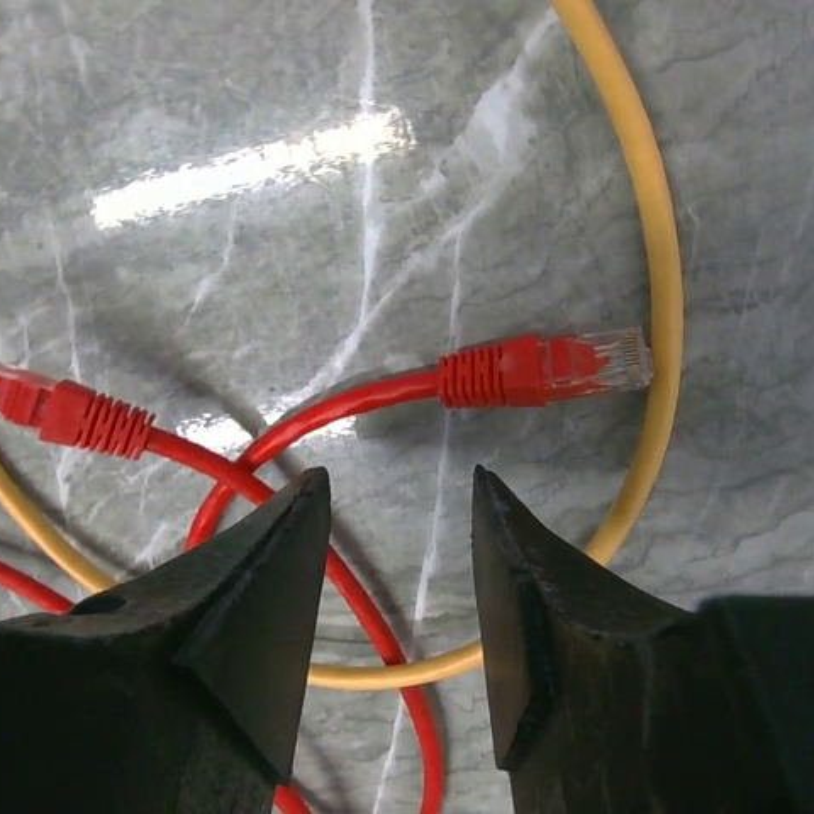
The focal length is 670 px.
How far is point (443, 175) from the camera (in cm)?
13.7
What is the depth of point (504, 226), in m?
0.14
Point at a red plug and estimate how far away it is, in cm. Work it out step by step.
Location: (72, 414)
Edges: (40, 436), (54, 380)
Apparent size = √((54 - 40)² + (436 - 380)²) = 58 px
Real size ≈ 1.3 cm
Depth = focal length × real size / apparent size = 670 × 1.3 / 58 = 15.0 cm
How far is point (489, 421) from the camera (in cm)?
15.7
